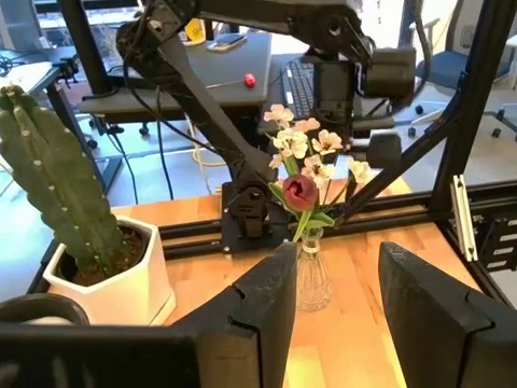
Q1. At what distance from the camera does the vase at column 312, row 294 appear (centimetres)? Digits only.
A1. 57.2

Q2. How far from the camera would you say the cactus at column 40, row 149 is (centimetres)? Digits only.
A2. 33.4

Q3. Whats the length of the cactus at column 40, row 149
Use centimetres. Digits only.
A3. 22.3

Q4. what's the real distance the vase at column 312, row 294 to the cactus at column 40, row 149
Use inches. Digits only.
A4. 16.4

